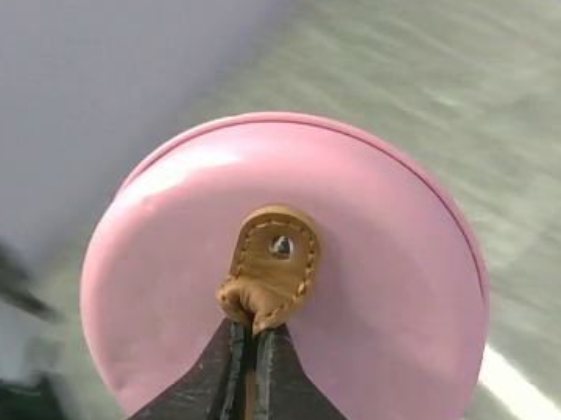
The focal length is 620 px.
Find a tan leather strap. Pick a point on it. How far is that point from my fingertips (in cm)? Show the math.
Where the fingertips would meet: pixel (254, 332), depth ~ 14.9 cm
Tan leather strap: pixel (276, 252), depth ~ 13.9 cm
Ahead = object depth - fingertip depth = 13.9 - 14.9 = -1.0 cm
Right of the fingertips ~ 0.5 cm
Down from the fingertips ~ -1.9 cm
Total distance = sqrt(ahead**2 + right**2 + down**2) = sqrt((-1.0)**2 + 0.5**2 + (-1.9)**2) = 2.2 cm
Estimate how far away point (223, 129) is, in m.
0.148
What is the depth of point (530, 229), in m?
0.562
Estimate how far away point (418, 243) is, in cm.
13.6
